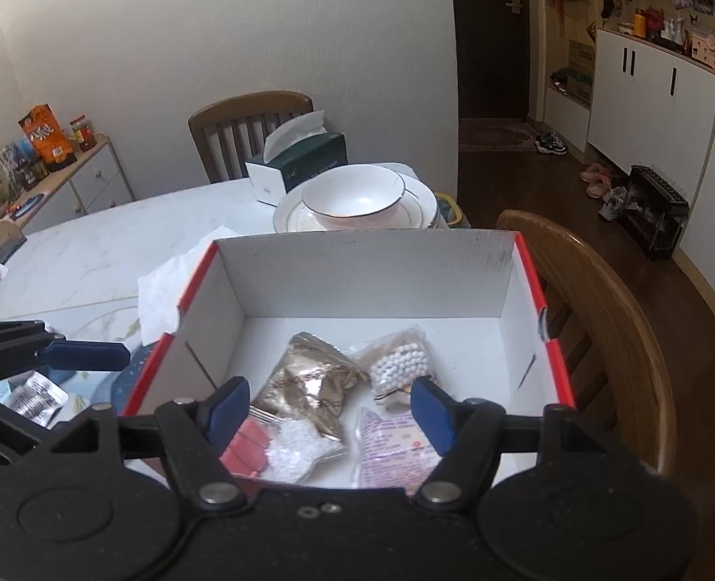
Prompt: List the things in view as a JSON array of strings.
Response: ["open white box with red edges", "gold pouch", "bag of white-tipped items", "packet with purple print", "bowl", "plates", "tissue box", "table", "wooden chairs", "orange bag", "jar", "white cabinets", "shoes", "door", "black gripper"]

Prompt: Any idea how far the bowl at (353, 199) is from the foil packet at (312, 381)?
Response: 241 mm

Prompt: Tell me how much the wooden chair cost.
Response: Can't tell from the photo.

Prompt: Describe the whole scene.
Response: A black gripper with blue tips is held over an open white box with red edges, which contains several small packets. Behind it is a pale table with a bowl, plates and a tissue box, with wooden chairs around it. In the background there are white cabinets, shoes on a dark floor and a dark door.

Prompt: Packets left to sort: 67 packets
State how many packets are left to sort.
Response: There are 67 packets left to sort.

